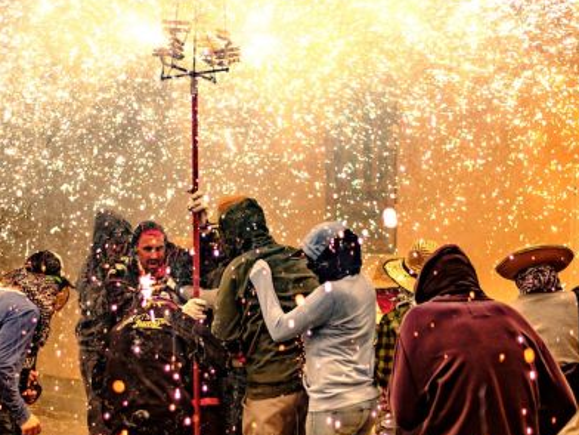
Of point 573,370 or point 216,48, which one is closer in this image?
point 573,370

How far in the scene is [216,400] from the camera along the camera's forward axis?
5.54m

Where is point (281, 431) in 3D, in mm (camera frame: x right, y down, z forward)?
(-46, 1189, 4824)

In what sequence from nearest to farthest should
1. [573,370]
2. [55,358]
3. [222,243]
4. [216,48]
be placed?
[573,370] → [222,243] → [216,48] → [55,358]

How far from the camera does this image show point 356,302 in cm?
463

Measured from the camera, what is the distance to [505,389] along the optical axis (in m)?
3.06

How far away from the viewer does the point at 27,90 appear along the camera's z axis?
13.1 metres

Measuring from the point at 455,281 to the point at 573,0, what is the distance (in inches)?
275

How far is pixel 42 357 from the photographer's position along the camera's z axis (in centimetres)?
1212

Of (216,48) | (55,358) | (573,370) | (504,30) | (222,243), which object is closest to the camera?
(573,370)

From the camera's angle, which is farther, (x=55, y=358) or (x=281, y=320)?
(x=55, y=358)

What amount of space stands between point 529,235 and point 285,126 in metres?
3.42

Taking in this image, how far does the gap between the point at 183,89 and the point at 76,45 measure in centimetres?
196

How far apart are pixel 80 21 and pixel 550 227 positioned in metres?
7.42

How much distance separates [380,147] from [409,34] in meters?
1.40

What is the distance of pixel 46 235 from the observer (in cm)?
1257

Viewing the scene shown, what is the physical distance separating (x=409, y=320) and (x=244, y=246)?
6.46 ft

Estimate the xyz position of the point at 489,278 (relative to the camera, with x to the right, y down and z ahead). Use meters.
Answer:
(2.04, 0.63, 9.16)

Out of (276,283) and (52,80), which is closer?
(276,283)

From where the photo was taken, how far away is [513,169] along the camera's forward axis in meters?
9.07

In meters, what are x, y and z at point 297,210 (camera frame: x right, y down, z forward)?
(0.09, -0.08, 10.60)

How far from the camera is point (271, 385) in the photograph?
4806 mm

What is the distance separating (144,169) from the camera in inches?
483
